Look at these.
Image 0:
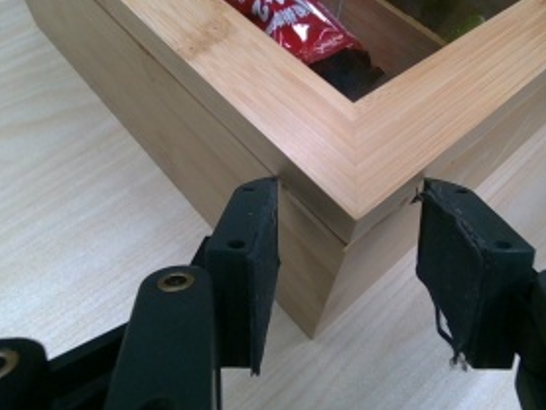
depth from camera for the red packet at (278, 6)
13.4 cm
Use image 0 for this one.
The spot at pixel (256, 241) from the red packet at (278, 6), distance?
9.2 cm
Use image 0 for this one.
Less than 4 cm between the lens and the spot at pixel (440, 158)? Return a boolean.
false
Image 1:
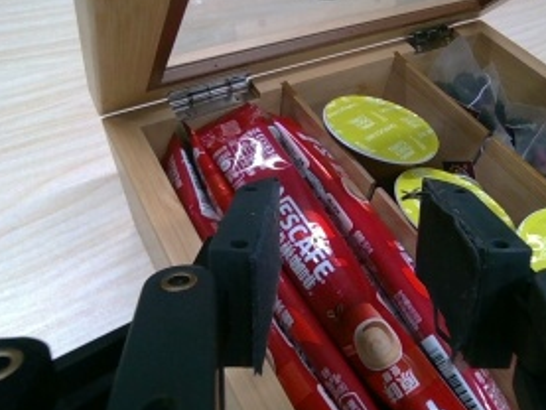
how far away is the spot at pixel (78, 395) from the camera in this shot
6.6 cm
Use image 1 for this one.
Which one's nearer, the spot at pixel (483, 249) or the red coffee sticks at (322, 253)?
the spot at pixel (483, 249)
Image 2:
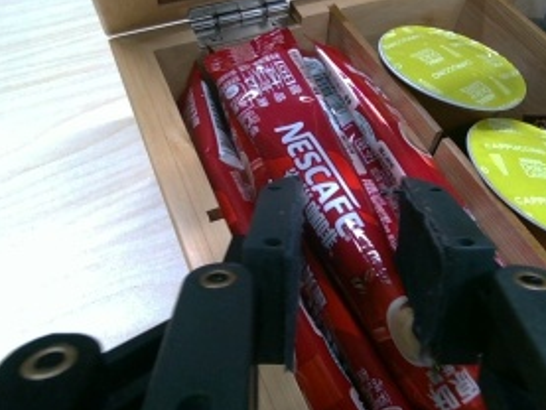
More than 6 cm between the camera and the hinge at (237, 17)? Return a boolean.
true
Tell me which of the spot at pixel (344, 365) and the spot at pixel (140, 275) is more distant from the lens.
the spot at pixel (140, 275)
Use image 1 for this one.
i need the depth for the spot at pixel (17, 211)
23.7 cm
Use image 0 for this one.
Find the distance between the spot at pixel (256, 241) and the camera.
7.4 cm
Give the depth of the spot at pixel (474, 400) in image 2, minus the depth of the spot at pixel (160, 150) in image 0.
-10.2 cm
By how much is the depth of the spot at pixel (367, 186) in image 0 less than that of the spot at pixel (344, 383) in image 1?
4.1 cm
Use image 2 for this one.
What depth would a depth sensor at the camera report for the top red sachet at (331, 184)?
10.4 cm
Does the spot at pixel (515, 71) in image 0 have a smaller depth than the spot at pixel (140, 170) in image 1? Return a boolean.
true
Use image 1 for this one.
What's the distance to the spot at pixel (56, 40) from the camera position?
33.5 cm
